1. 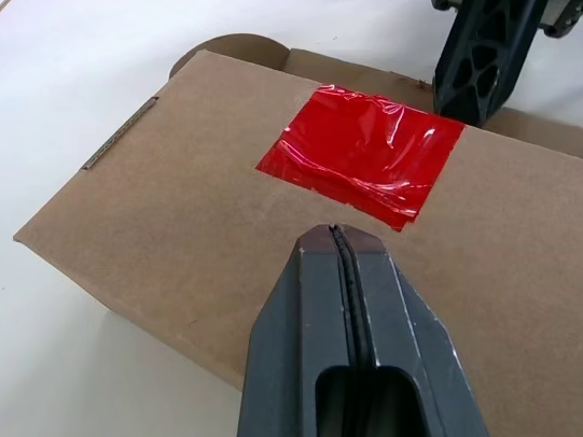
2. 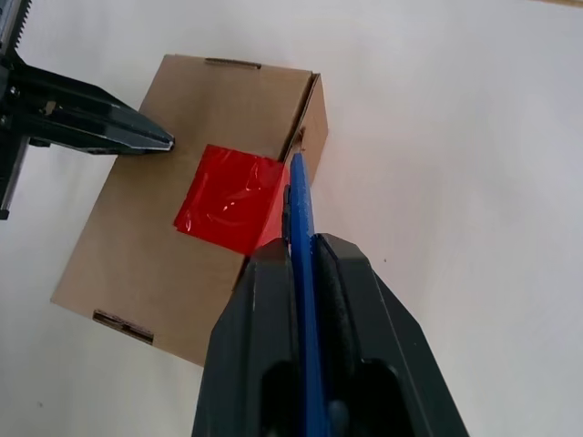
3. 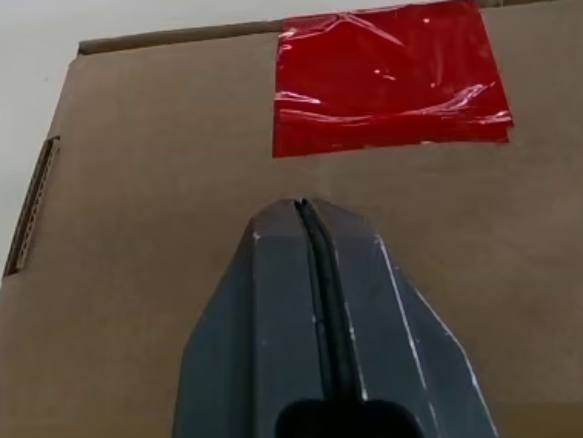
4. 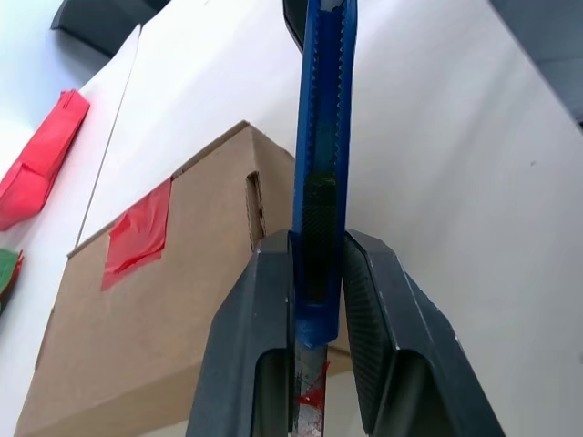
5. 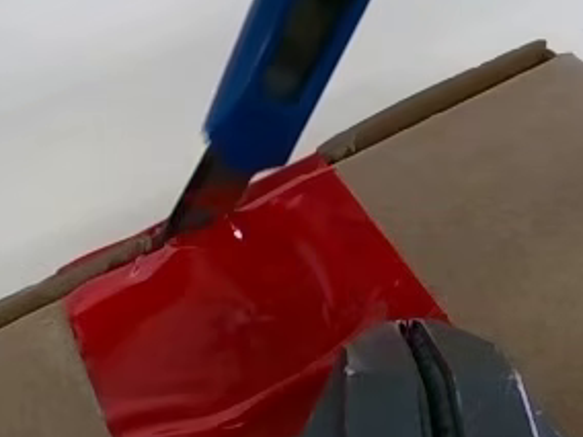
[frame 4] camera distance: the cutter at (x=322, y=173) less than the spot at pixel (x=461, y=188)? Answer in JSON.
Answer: {"answer": true}
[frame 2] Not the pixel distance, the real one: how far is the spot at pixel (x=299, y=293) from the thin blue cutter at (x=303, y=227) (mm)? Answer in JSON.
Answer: {"answer_mm": 21}
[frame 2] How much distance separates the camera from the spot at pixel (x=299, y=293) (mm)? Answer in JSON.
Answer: {"answer_mm": 75}
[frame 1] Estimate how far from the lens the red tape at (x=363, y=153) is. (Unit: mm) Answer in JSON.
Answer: {"answer_mm": 120}
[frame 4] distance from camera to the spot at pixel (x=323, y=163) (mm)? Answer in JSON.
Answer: {"answer_mm": 90}
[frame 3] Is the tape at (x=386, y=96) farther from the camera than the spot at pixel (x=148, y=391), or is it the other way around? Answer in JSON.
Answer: {"answer": "tape at (x=386, y=96)"}
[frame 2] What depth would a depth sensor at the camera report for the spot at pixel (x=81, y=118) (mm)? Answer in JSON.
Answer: {"answer_mm": 158}
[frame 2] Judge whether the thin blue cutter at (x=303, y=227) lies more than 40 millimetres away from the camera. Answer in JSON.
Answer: {"answer": true}
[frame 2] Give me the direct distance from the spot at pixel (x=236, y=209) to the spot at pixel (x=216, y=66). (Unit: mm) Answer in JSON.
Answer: {"answer_mm": 80}
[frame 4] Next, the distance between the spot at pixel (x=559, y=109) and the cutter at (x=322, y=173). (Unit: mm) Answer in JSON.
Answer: {"answer_mm": 133}
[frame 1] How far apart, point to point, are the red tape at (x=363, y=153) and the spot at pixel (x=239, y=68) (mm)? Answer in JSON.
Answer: {"answer_mm": 59}
